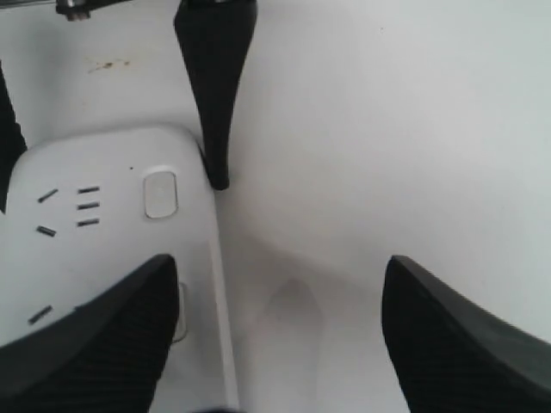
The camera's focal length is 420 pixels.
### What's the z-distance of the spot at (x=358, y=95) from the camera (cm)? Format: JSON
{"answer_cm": 19.8}

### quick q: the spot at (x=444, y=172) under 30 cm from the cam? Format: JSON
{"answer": true}

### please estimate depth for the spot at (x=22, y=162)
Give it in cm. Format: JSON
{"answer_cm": 15.7}

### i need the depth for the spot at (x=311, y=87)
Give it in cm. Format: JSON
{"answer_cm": 20.0}

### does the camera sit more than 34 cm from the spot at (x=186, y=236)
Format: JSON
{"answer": false}

